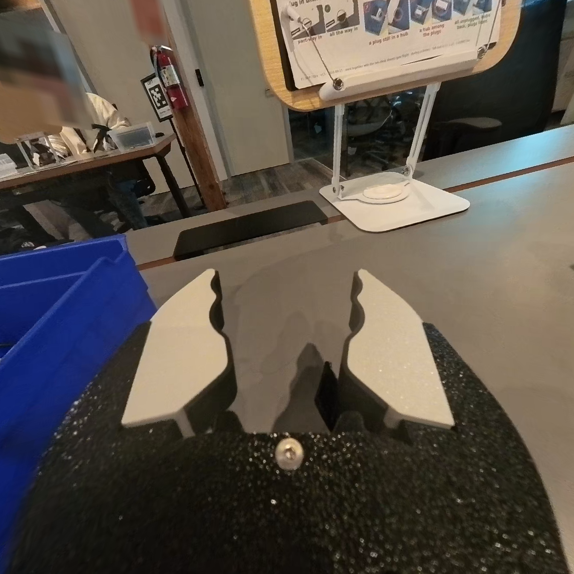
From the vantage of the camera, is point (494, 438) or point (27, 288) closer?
point (494, 438)

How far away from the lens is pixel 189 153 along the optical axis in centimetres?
208.7

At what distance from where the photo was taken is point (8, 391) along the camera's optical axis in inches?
4.10

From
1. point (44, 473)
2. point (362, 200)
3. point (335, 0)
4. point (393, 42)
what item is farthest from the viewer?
point (362, 200)

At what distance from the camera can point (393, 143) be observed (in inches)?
124.22

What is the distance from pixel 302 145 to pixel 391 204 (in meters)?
3.687

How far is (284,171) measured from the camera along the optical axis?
328.6 centimetres

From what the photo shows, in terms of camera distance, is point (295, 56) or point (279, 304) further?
point (295, 56)

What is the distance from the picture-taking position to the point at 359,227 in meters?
0.345

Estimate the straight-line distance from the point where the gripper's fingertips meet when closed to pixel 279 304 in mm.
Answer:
115

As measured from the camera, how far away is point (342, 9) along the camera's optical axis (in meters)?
0.270

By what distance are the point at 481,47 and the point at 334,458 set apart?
1.533 feet

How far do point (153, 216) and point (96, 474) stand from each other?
110.01 inches

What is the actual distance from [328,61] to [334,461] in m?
0.384

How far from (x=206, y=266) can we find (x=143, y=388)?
28.8 cm

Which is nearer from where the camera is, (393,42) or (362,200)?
(393,42)

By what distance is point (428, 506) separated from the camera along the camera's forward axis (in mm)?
43

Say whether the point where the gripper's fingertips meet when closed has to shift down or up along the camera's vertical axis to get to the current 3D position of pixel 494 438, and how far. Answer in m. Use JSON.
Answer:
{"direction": "down", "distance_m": 0.044}

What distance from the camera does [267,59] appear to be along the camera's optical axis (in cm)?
27.5

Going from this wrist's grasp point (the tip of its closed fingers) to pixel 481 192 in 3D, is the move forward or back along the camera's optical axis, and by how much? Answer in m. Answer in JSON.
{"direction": "forward", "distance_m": 0.227}

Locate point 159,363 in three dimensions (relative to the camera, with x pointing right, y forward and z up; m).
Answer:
(-0.038, 0.073, -0.023)

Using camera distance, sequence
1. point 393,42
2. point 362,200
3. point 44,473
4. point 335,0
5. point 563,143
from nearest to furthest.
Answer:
point 44,473 < point 335,0 < point 393,42 < point 362,200 < point 563,143

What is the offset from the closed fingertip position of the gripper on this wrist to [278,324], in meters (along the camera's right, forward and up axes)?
(-0.009, 0.089, -0.046)

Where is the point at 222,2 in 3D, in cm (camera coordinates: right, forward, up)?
(-66.8, 250.9, 296.4)

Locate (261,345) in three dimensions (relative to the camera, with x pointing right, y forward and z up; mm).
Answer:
(-23, 218, -53)

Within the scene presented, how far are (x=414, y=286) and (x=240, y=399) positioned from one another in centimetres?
19.4

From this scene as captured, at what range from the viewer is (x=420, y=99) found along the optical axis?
2.720 m
